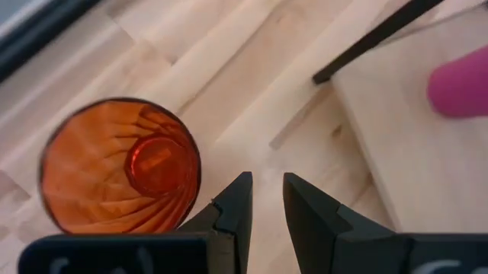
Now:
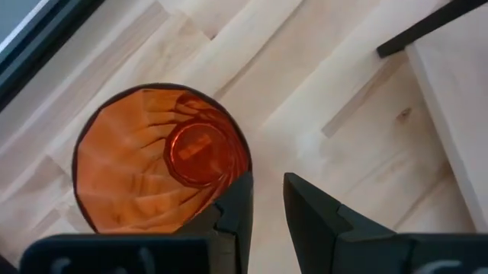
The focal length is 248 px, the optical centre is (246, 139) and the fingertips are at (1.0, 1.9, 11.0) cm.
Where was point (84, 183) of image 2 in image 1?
[49, 185]
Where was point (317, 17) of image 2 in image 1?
[265, 48]
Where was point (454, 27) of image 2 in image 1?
[367, 63]
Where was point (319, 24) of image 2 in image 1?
[267, 54]
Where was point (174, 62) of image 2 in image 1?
[136, 83]
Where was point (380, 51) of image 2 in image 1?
[315, 78]
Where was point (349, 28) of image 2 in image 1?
[290, 58]
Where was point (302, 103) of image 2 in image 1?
[252, 121]
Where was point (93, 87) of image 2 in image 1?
[56, 103]
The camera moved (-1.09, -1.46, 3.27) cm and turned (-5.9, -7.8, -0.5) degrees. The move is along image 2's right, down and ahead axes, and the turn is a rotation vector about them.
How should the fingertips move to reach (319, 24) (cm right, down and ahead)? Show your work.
In image 1: (267, 54)
Lens distortion: small, but there's too little parallax to triangulate reliably
Depth by eye ≈ 26.2 cm
Right of the camera ≈ 7.9 cm
Down from the camera ≈ -12.3 cm
Offset = (right, down, depth) − fingertips = (7.9, -12.3, 26.2) − (1.0, 1.9, 11.0) = (6.9, -14.2, 15.2) cm
Would the fingertips close on that exact spot? no
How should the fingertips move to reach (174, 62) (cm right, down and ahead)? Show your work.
In image 1: (136, 83)
Lens distortion: small
With the camera's turn undone = (136, 83) rotated by (5.9, 7.8, 0.5) degrees = (172, 58)
Disparity in y = 58 − 62 = -4 px, too small to triangulate
Depth by eye ≈ 26.0 cm
Right of the camera = (x − centre x) × depth / focal length = (174 − 246) × 26.0 / 248 = -7.5 cm
Down from the camera = (y − centre y) × depth / focal length = (62 − 139) × 26.0 / 248 = -8.1 cm
Offset = (right, down, depth) − fingertips = (-7.5, -8.1, 26.0) − (1.0, 1.9, 11.0) = (-8.5, -10.0, 15.0) cm
Would the fingertips close on that exact spot? no
